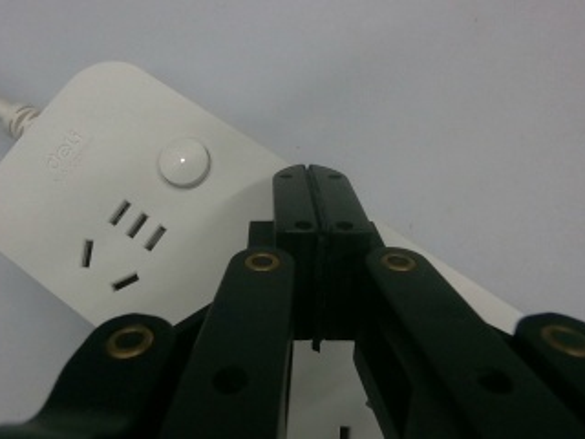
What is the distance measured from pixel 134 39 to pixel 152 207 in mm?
87

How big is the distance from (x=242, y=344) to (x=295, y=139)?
10.4 centimetres

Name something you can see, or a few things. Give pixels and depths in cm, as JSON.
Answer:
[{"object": "socket", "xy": [125, 242], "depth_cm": 10.9}, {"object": "strip", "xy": [94, 192], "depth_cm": 11.2}, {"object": "round switch button", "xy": [183, 163], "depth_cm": 11.3}]

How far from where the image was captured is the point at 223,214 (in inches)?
4.40

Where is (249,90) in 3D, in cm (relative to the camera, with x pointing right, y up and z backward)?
(-1.7, 5.0, -15.3)

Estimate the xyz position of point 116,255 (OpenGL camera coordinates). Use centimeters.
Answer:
(-4.9, -1.0, -10.9)

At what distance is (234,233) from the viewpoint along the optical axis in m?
0.111

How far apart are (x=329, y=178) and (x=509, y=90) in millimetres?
93

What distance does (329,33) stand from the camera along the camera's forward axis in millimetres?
158

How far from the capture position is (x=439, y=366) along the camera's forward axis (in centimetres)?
5.4

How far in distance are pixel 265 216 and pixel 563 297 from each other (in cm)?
10.7

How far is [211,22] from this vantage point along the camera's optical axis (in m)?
0.159

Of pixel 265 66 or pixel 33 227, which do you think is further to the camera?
pixel 265 66

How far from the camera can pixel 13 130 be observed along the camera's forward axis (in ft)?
0.411

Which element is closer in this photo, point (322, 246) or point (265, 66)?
point (322, 246)

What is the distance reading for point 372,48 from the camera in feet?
0.513

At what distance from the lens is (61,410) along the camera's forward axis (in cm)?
4.8

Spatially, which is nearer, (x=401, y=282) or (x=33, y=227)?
(x=401, y=282)
